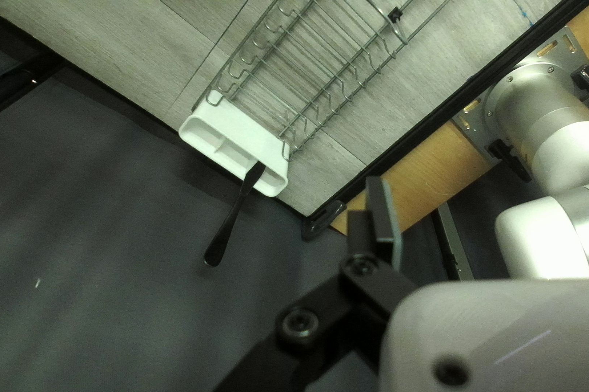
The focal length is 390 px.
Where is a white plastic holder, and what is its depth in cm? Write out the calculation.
Position in the image: (219, 130)
Opposite edges: (194, 111), (287, 181)
Apparent size = sqrt((287 - 194)^2 + (181 - 111)^2) = 116 px
Real size: about 15.4 cm
Depth = focal length * real size / apparent size = 390 * 15.4 / 116 = 51.8 cm
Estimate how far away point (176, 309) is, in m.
0.48
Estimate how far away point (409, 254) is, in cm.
84.1
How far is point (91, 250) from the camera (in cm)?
46.8
